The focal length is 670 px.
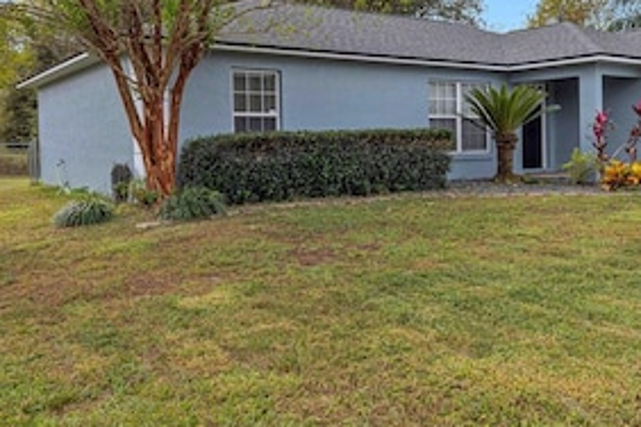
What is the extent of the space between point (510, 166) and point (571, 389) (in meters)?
10.2

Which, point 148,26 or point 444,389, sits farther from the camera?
point 148,26

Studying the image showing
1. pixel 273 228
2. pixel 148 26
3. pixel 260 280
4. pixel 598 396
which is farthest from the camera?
pixel 148 26

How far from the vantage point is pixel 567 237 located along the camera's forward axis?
282 inches

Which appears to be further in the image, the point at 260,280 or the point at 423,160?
the point at 423,160

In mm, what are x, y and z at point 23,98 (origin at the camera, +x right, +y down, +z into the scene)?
(-13422, -5464, 32167)

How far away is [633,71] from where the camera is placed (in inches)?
525

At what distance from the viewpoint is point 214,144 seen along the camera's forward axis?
34.3 ft

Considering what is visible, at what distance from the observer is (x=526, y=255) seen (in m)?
6.37

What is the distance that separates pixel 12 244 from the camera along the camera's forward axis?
8682 millimetres

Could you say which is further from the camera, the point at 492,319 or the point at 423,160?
the point at 423,160

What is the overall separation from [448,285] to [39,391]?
9.75 ft

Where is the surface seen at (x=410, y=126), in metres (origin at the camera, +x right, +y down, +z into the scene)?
(1.90, -1.84, 13.66)

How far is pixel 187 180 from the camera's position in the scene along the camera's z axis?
1065 centimetres

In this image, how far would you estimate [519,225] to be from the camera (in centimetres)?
796

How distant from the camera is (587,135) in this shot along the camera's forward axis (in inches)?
529

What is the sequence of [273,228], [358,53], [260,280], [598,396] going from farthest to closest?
[358,53], [273,228], [260,280], [598,396]

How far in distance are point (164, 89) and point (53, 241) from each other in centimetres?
278

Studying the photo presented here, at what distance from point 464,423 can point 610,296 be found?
7.61 ft

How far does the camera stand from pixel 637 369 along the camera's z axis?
11.6ft

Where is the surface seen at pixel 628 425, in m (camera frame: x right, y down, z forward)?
(1.36, 0.92, 2.97)

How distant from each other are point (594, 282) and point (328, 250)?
2701 millimetres

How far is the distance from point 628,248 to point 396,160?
5.49 meters
